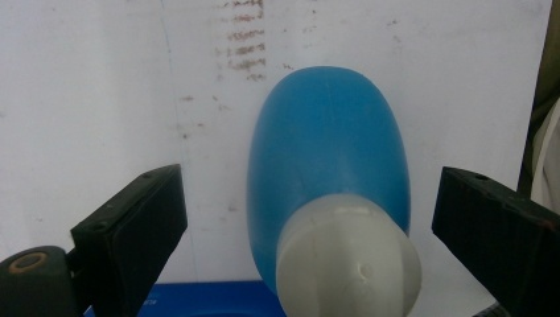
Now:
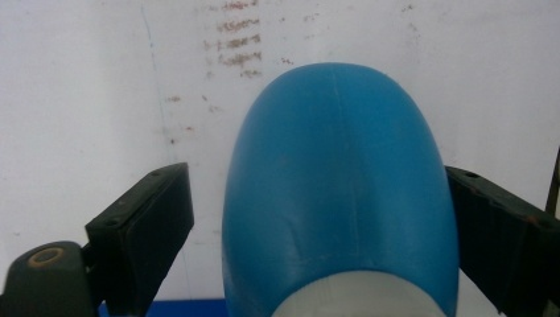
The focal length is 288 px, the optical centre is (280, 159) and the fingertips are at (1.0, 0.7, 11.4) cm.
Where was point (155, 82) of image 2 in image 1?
[171, 83]
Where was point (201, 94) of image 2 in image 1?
[212, 94]
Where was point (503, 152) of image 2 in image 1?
[477, 148]
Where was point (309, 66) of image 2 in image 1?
[307, 69]
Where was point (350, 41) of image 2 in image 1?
[343, 50]
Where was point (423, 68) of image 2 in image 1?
[406, 74]
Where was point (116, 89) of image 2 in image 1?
[136, 89]
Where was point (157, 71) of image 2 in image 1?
[173, 74]
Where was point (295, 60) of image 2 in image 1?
[295, 66]
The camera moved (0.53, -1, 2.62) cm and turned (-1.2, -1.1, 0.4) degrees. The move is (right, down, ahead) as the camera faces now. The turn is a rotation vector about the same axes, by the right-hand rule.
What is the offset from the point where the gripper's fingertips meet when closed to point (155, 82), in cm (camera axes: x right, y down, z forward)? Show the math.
Same point in image 1: (171, 83)
Lens distortion: small
Corrected for the turn = (171, 83) rotated by (1.2, 1.1, -0.4) degrees = (176, 78)
Parallax in x = 176 − 155 = 21 px
Pixels from centre = 176 − 280 = -104 px
Depth = (focal length × move right − pixels from centre × move ahead) / parallax = (288 × 0.53 − (-104) × 2.62) / 21 = (152.64 − (-272.48)) / 21 = 425.12 / 21 = 20.2 cm
Right of the camera = (x − centre x) × depth / focal length = (155 − 280) × 20.2 / 288 = -8.8 cm
Down from the camera = (y − centre y) × depth / focal length = (82 − 159) × 20.2 / 288 = -5.4 cm
Offset = (right, down, depth) − fingertips = (-8.8, -5.4, 20.2) − (1.0, 0.7, 11.4) = (-9.8, -6.1, 8.8) cm
Between the fingers? no
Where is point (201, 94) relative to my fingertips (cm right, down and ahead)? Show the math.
Same point in image 1: (212, 94)
Lens distortion: small
Corrected for the turn = (212, 94) rotated by (1.2, 1.1, -0.4) degrees = (217, 88)
Parallax in x = 217 − 201 = 16 px
Pixels from centre = 217 − 280 = -63 px
Depth = (focal length × move right − pixels from centre × move ahead) / parallax = (288 × 0.53 − (-63) × 2.62) / 16 = (152.64 − (-165.06)) / 16 = 317.7 / 16 = 19.9 cm
Right of the camera = (x − centre x) × depth / focal length = (201 − 280) × 19.9 / 288 = -5.5 cm
Down from the camera = (y − centre y) × depth / focal length = (94 − 159) × 19.9 / 288 = -4.5 cm
Offset = (right, down, depth) − fingertips = (-5.5, -4.5, 19.9) − (1.0, 0.7, 11.4) = (-6.5, -5.2, 8.5) cm
Between the fingers? no
